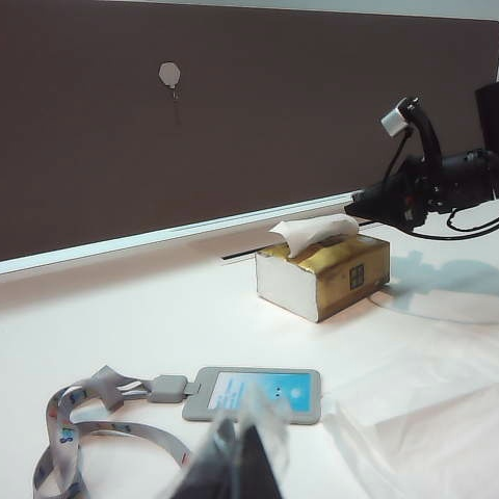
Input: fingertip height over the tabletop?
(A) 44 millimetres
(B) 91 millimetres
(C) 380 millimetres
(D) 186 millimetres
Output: D
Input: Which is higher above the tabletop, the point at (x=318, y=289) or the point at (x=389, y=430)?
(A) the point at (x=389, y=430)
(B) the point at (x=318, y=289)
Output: B
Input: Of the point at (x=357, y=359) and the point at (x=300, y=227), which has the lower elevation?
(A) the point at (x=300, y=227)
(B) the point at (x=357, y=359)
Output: B
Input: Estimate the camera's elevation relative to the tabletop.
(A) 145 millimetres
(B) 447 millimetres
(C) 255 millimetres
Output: C
